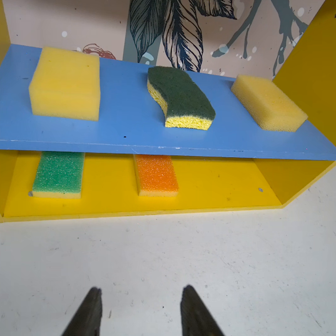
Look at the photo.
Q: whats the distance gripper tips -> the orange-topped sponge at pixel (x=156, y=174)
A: 28.3 cm in a straight line.
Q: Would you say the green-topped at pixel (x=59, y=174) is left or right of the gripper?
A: Left.
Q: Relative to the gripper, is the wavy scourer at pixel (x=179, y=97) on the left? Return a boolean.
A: false
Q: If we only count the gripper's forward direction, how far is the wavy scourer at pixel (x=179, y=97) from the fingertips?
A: Still 21.8 cm.
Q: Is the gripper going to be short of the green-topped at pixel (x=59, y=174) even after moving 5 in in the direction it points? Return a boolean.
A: true
